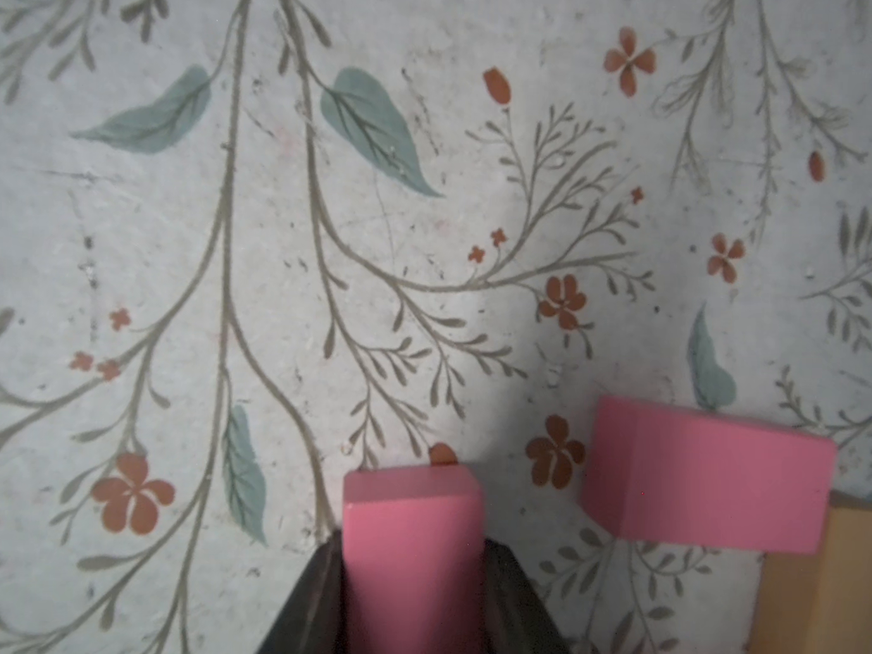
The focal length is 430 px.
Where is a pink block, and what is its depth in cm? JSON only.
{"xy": [697, 479], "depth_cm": 10.0}
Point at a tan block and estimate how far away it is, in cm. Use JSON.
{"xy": [819, 592], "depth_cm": 11.2}
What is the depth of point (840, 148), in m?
0.122
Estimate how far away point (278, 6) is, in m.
0.088
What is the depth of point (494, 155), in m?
0.100
